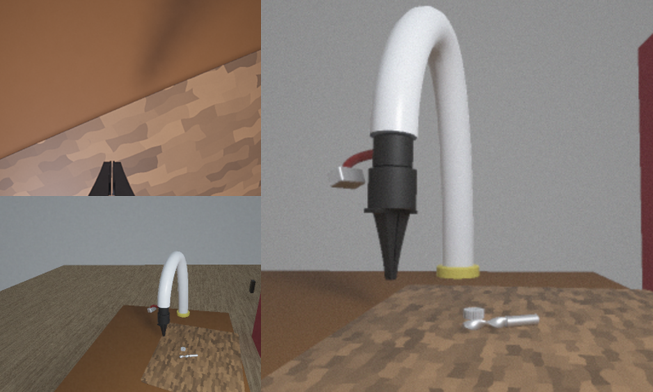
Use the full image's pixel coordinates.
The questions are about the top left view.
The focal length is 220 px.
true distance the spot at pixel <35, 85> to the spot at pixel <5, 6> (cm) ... 7.4
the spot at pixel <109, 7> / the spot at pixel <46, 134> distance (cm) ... 11.8
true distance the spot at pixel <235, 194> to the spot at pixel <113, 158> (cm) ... 14.6
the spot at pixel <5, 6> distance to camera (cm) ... 14.8
